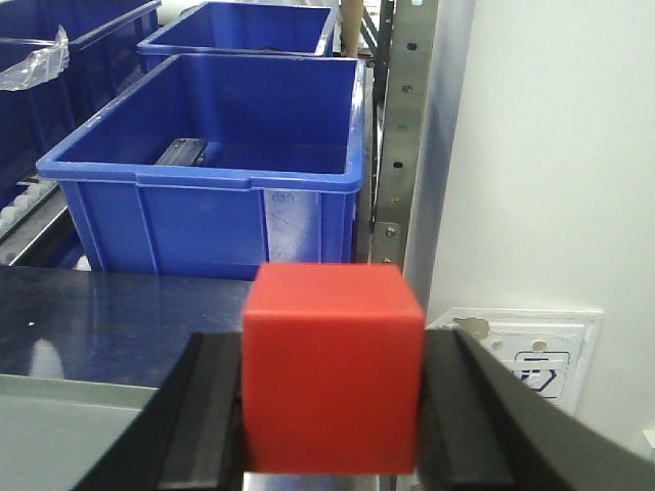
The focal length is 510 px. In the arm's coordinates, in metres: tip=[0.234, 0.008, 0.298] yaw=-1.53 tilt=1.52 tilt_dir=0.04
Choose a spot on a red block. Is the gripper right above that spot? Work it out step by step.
Red block: at (333, 348)
Where the gripper would land: (325, 356)
Gap right in the picture ≈ 0.001 m
Gap up in the picture ≈ -0.025 m
Picture right, in the arm's axes = (cos(yaw), sin(yaw)) = (cos(-1.53), sin(-1.53)) = (0.041, -0.999)
Picture up, in the arm's axes = (-sin(yaw), cos(yaw)) = (0.999, 0.041)
Move = gap right × picture right + gap up × picture up = 0.001 × (0.041, -0.999) + (-0.025) × (0.999, 0.041) = (-0.025, -0.002) m
Target = tip + move = (0.234, 0.008) + (-0.025, -0.002) = (0.209, 0.006) m
Length of the move = √((-0.025)² + (-0.002)²) = 0.025 m
Lined up (within 0.02 m)? 0.025 ≥ 0.02, so no
